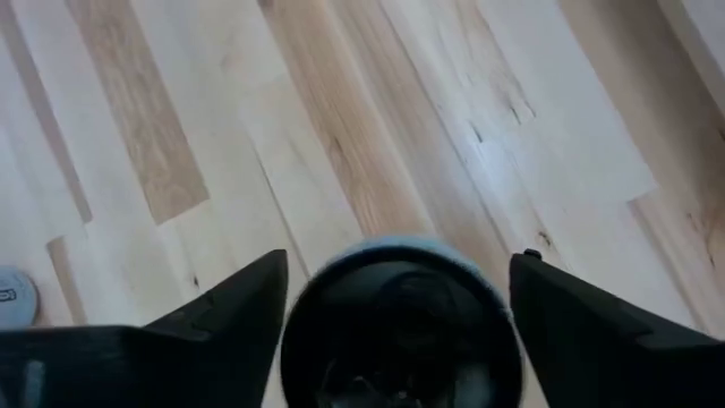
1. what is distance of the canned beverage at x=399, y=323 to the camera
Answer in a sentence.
That's 0.097 m.
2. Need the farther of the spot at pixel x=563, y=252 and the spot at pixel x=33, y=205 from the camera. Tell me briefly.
The spot at pixel x=33, y=205, by depth.
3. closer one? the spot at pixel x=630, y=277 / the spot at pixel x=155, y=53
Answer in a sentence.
That would be the spot at pixel x=630, y=277.
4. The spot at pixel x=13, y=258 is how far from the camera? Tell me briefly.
Around 0.276 m.
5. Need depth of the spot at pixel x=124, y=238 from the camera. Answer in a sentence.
I'd estimate 0.265 m.
